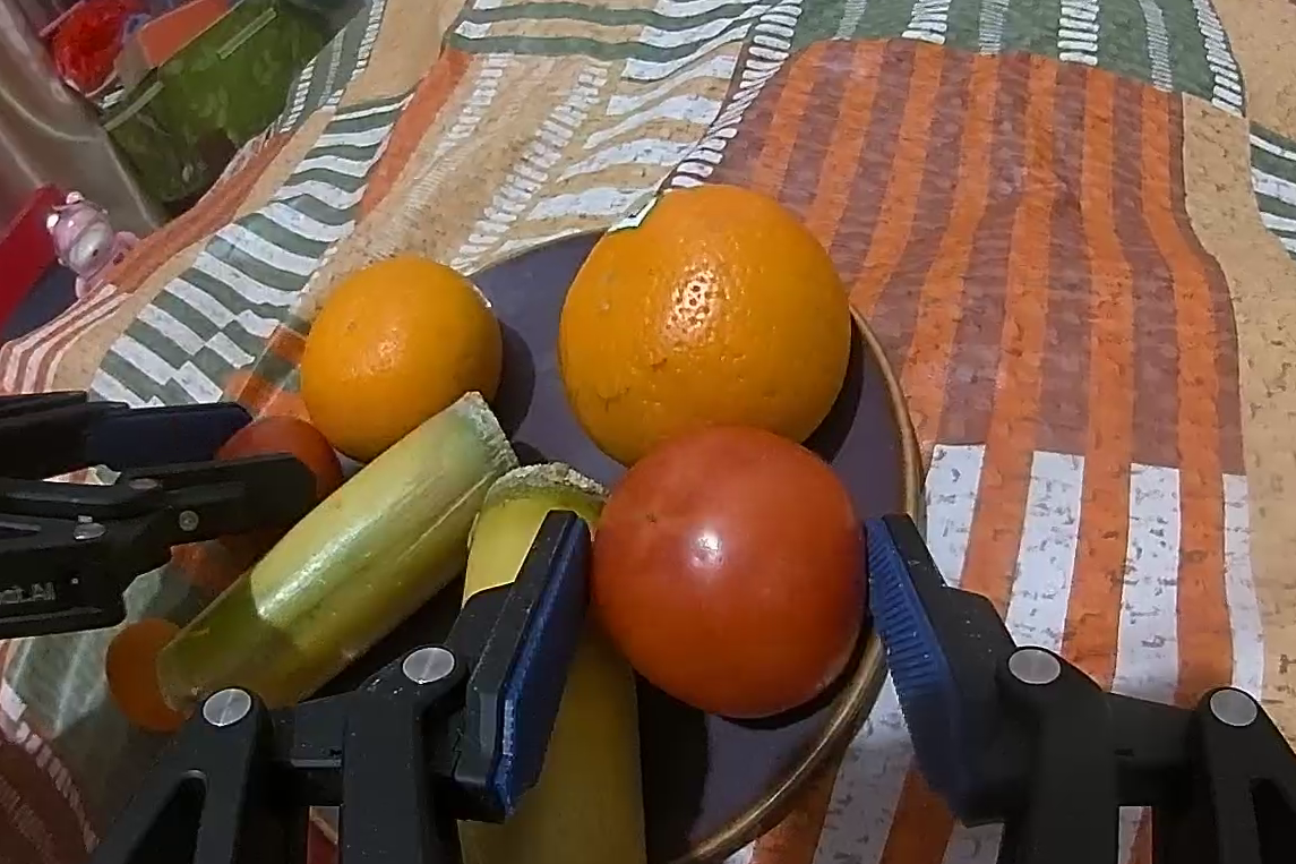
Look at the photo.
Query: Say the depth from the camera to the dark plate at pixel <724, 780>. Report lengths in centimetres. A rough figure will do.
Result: Looks like 11 cm.
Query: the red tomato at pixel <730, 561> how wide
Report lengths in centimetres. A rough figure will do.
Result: 4 cm
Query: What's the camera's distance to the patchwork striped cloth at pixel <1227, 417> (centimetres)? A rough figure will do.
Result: Around 14 cm.
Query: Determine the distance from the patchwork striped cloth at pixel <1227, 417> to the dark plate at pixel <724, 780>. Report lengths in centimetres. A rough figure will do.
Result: ~14 cm
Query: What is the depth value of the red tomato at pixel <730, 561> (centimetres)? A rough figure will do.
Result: I'd estimate 10 cm.
